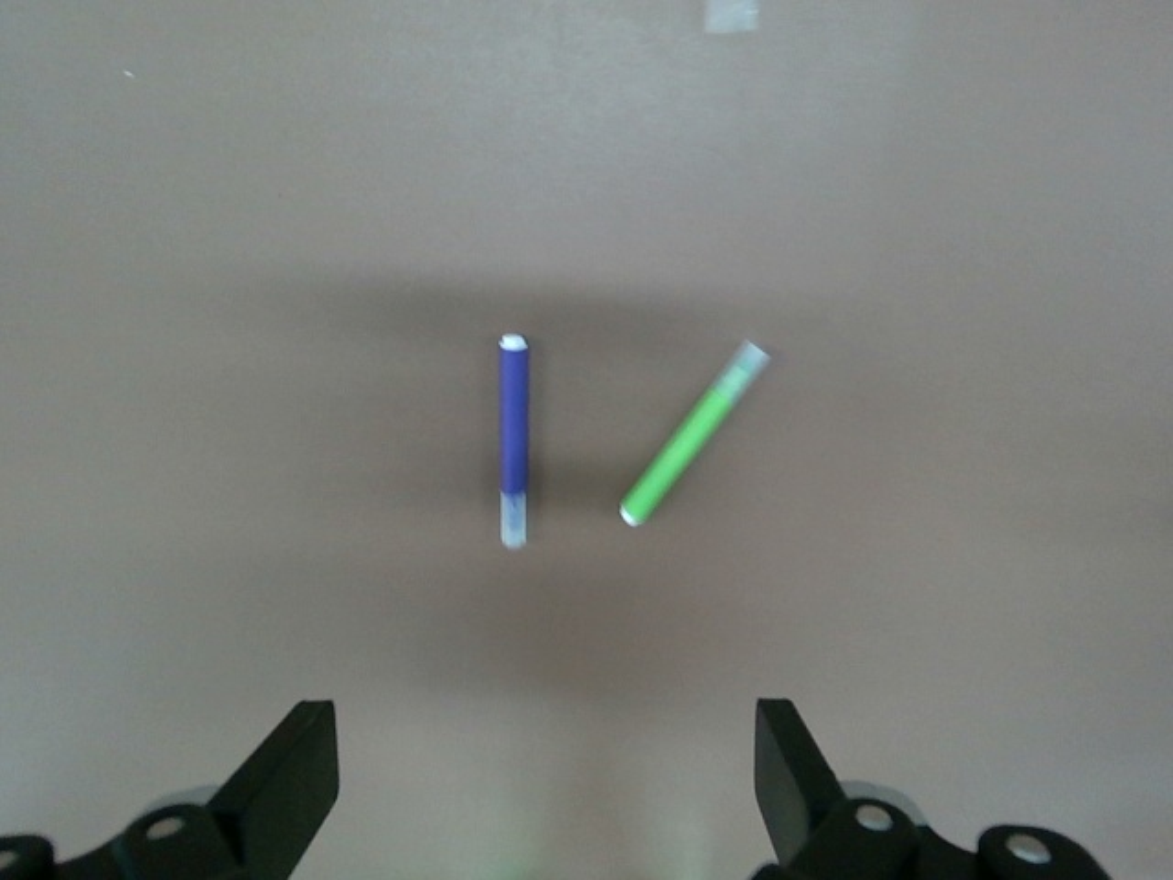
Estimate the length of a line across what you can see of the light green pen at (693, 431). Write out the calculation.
Actual size ~ 12.4 cm
Edge pixels: (625, 521), (758, 349)
Apparent size = sqrt((758 - 625)**2 + (521 - 349)**2) = 217 px
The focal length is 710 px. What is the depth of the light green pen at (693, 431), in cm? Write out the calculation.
Distance = focal length * actual size / apparent size = 710 * 12.4 / 217 = 40.6 cm
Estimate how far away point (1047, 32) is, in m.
0.326
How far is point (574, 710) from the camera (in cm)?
48.2
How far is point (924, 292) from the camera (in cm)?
37.4
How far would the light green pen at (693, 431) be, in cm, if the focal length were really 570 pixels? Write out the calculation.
Distance = focal length * actual size / apparent size = 570 * 12.4 / 217 = 32.6 cm
